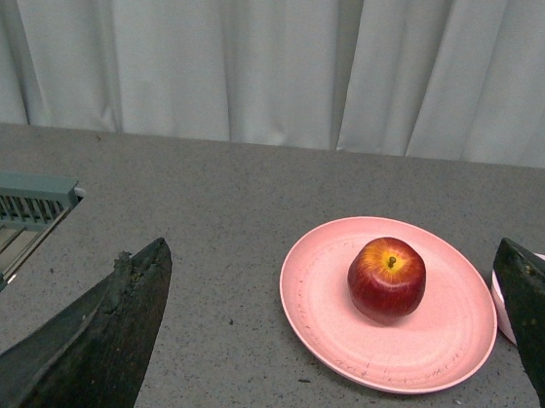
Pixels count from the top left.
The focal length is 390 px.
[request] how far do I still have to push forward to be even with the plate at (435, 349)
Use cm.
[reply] 17.2 cm
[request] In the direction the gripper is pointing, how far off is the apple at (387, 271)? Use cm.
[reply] 20.5 cm
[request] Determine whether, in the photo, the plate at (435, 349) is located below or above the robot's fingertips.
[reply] Below
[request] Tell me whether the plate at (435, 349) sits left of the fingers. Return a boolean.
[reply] False
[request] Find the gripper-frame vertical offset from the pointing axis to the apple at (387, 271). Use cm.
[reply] 20.0 cm down
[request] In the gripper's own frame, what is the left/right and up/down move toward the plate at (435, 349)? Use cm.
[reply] 13.3 cm right / 27.4 cm down
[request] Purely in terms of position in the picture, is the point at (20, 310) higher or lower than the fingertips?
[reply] Lower
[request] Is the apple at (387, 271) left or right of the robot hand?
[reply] Right
